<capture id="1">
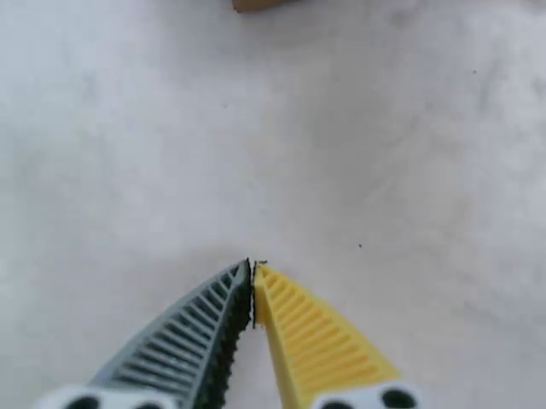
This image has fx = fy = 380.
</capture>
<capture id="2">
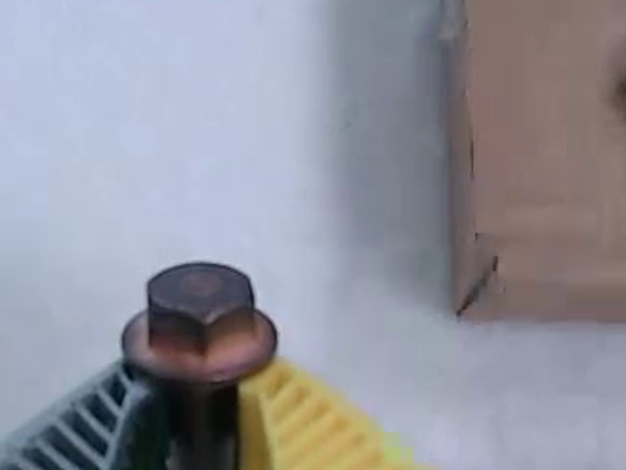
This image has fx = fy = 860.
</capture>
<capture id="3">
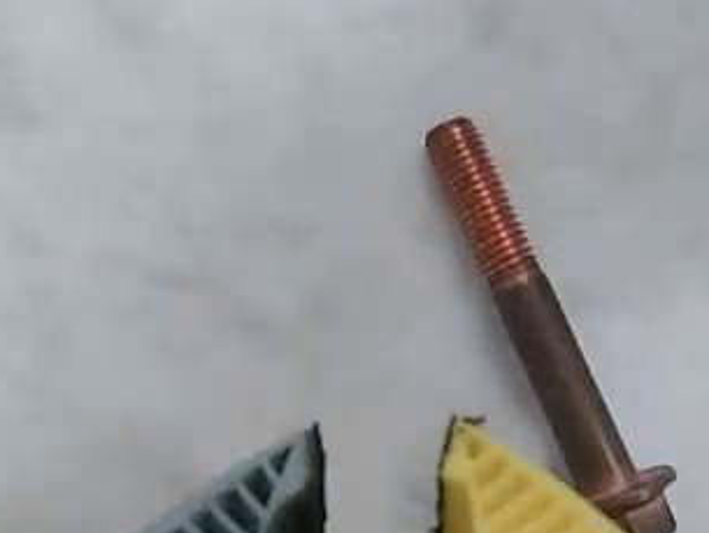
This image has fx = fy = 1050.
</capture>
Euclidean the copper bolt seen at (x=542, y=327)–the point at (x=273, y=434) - 5.0 centimeters.
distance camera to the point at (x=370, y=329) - 18.4 centimeters.
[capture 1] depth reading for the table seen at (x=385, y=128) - 14.2 centimeters.
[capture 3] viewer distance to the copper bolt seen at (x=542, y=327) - 18.2 centimeters.
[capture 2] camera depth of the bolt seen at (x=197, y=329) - 11.3 centimeters.
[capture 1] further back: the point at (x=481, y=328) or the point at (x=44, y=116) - The point at (x=44, y=116).
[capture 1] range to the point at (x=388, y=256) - 13.5 centimeters.
